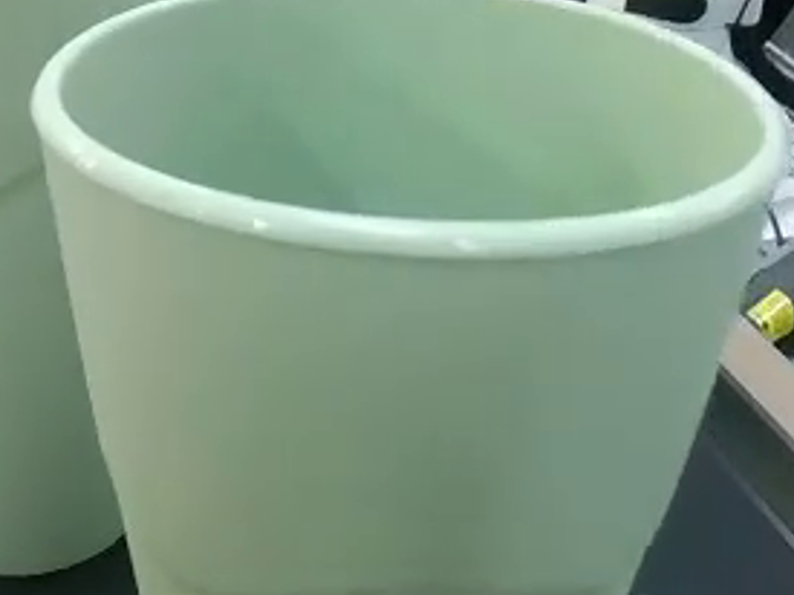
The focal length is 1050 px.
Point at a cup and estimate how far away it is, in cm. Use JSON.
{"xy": [408, 235], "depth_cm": 8.4}
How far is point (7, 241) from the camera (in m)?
0.202
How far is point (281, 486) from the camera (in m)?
0.101
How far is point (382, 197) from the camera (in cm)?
17.1
